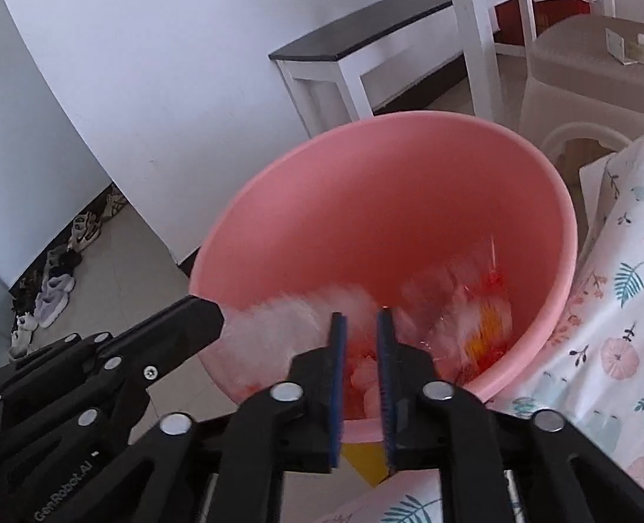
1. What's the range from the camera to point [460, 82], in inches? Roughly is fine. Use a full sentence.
The distance between the lens and point [460, 82] is 50 in.
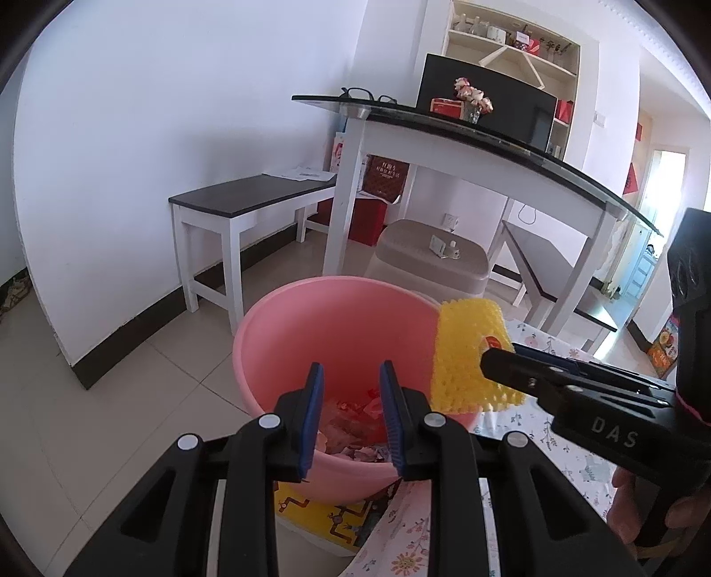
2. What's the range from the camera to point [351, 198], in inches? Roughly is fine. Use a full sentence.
The distance between the lens and point [351, 198] is 24 in.
